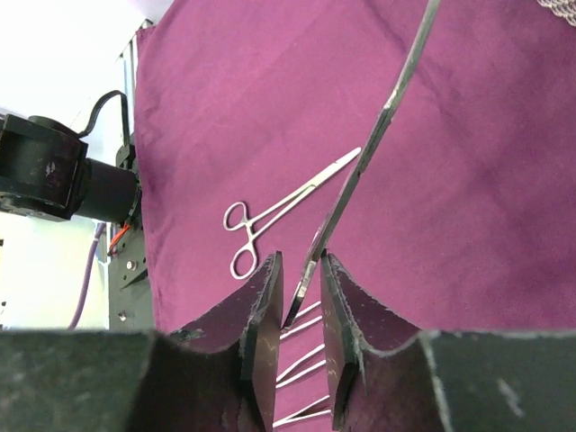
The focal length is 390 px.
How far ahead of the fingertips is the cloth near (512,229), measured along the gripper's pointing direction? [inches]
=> 1.3 in
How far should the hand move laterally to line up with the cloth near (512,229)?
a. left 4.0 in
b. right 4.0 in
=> b
